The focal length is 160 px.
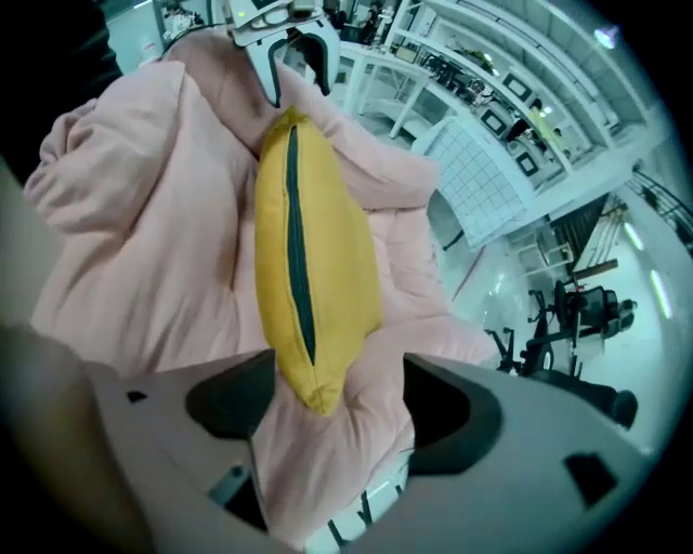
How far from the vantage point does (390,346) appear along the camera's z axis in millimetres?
296

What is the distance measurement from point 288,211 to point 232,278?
115 millimetres

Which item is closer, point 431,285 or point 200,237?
point 200,237

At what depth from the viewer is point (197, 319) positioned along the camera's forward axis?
0.114 m

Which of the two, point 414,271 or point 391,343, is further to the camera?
point 414,271

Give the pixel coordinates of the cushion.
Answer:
[314, 248]

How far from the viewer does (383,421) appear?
0.529 ft

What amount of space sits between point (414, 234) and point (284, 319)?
51.7cm

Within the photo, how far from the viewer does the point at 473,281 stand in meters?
1.119

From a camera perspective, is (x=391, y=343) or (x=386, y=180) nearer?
(x=391, y=343)

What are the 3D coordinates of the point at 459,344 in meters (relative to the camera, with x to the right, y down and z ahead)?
(0.257, 0.147, 0.284)

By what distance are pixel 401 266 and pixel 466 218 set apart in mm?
679

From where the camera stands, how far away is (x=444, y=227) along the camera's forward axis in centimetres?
115.7

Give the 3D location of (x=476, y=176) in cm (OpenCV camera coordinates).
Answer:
(71.3, -50.6, 61.2)

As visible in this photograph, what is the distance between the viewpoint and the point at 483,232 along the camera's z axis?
0.706m

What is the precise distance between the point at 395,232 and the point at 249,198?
436mm

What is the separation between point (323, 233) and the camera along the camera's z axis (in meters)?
0.160

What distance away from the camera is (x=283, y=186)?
5.68 inches
